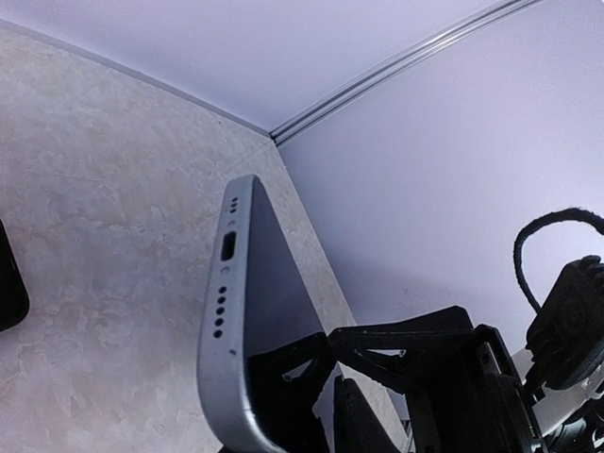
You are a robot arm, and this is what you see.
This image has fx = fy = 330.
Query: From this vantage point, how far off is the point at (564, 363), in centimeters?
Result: 9
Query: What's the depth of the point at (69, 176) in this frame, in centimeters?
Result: 23
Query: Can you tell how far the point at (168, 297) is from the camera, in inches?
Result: 11
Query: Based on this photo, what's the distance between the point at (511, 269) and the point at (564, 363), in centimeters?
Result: 57
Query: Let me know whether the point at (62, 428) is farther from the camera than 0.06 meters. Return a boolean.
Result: true
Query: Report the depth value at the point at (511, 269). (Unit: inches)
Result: 22
